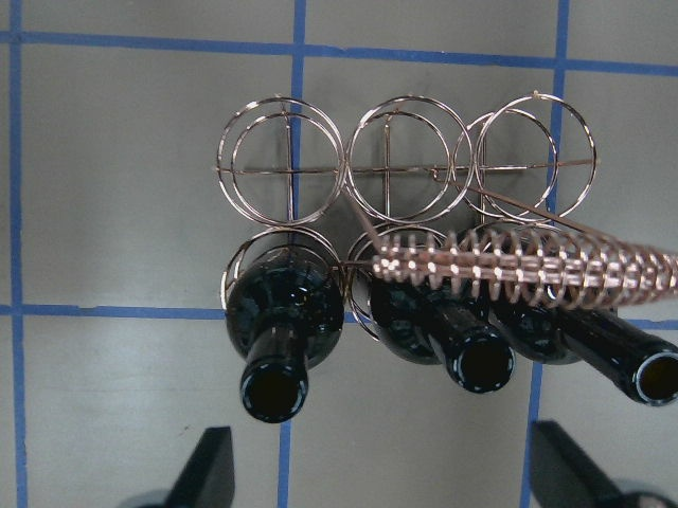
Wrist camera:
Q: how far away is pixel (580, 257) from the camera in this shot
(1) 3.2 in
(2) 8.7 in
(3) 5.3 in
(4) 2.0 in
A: (3) 5.3 in
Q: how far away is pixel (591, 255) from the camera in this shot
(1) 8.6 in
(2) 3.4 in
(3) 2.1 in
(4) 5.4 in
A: (4) 5.4 in
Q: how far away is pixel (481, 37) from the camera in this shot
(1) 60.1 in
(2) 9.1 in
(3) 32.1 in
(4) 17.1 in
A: (4) 17.1 in
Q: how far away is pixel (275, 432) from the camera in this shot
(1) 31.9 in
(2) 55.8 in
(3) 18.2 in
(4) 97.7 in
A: (3) 18.2 in
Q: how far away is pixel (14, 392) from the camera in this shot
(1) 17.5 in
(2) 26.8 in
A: (1) 17.5 in
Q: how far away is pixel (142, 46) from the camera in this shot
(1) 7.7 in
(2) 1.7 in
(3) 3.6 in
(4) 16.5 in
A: (4) 16.5 in
